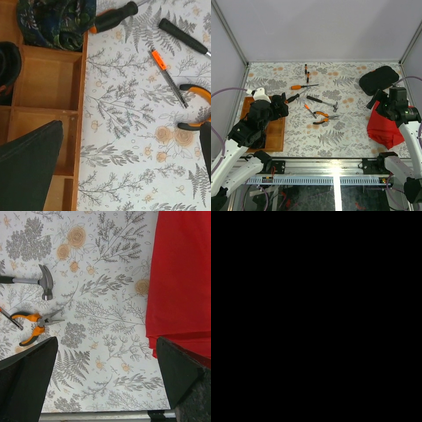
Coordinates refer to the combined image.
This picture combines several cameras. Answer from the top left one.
In this image, the depth of the black-handled screwdriver at 114,15 is roughly 36.8cm.
In camera coordinates, the hammer at 204,53 has a depth of 41.4cm.
The 3D distance between the dark patterned cloth at 55,9 and the small orange driver at 166,70 comes to 21.3cm.
